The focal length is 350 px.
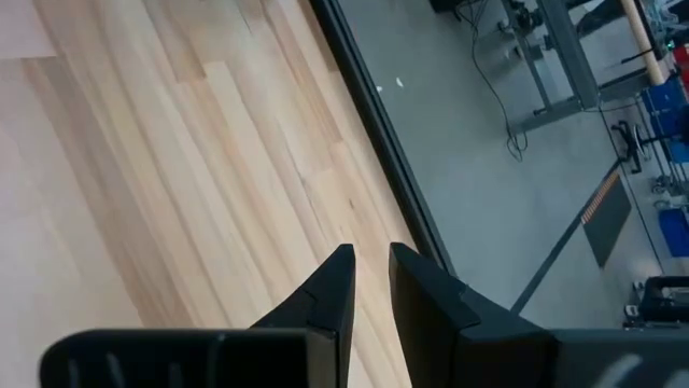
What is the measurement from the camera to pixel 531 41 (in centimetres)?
254.1

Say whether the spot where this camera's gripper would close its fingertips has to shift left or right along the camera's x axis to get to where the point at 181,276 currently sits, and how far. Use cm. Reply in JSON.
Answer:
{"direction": "left", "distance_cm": 12.8}

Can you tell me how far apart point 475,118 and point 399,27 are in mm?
752

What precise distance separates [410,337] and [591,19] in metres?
3.011

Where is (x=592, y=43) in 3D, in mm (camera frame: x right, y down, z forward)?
(1608, -976, 2212)

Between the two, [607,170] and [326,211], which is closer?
[326,211]

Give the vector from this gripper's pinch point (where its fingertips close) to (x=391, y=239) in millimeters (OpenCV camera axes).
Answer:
(45, 30, 280)

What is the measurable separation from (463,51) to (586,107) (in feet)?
2.741

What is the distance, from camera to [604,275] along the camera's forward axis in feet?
9.764

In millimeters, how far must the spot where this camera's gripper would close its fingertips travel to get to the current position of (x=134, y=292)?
201

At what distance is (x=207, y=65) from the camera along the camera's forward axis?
0.989ft

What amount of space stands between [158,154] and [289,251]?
13.1 centimetres

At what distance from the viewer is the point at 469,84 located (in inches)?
90.24

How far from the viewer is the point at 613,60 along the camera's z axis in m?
2.076

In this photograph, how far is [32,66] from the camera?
0.227 meters

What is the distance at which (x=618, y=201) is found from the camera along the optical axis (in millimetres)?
3617

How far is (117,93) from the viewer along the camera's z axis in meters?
0.254

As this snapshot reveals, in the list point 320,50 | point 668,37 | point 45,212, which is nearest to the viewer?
point 45,212

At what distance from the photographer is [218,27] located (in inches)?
12.42

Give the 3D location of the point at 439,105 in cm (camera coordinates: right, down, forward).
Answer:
(57.3, -53.1, 203.6)

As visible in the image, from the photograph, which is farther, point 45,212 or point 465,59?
point 465,59

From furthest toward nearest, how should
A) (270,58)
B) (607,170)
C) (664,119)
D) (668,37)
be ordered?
(664,119), (607,170), (668,37), (270,58)

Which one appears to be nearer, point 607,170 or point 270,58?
point 270,58

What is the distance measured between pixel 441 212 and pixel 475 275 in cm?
39.9

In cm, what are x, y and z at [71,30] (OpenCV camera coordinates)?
(-19.1, -11.7, 24.5)

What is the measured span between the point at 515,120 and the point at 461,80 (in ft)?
2.144

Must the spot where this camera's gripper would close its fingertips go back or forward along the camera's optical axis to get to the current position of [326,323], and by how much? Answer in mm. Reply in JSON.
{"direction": "back", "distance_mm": 50}
